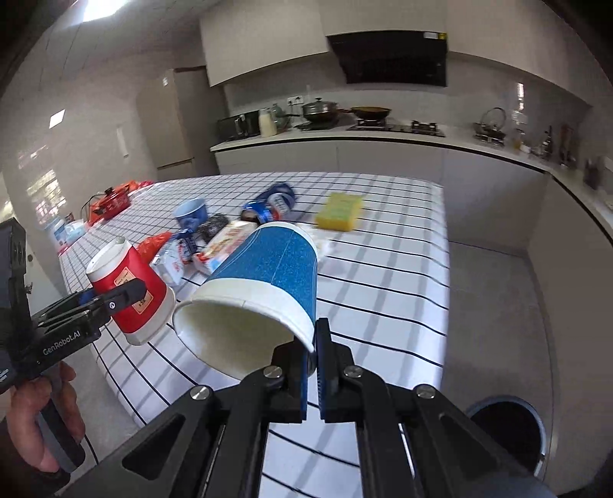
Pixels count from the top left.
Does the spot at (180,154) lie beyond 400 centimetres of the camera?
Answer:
Nope.
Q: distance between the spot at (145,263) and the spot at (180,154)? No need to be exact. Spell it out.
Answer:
Two hundred thirty-nine centimetres.
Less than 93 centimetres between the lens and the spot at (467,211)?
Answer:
Nope.
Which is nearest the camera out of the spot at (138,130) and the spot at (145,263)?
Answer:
The spot at (145,263).
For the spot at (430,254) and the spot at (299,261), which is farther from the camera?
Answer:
The spot at (430,254).
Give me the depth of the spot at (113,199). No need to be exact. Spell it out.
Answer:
Seventy-four centimetres.
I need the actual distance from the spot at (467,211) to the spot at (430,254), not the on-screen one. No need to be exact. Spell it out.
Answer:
One hundred fifty-one centimetres.
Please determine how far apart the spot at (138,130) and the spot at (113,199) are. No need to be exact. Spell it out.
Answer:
Two hundred eight centimetres.
